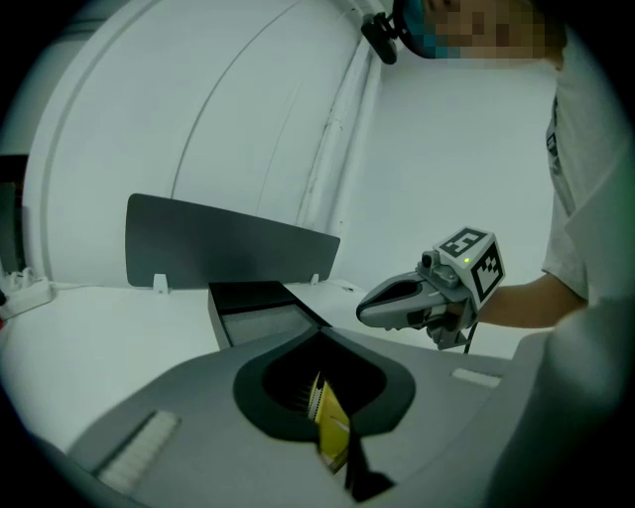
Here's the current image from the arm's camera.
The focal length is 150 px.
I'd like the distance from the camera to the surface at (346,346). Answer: 73mm
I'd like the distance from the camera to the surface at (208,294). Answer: 302mm
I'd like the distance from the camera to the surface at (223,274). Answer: 417mm
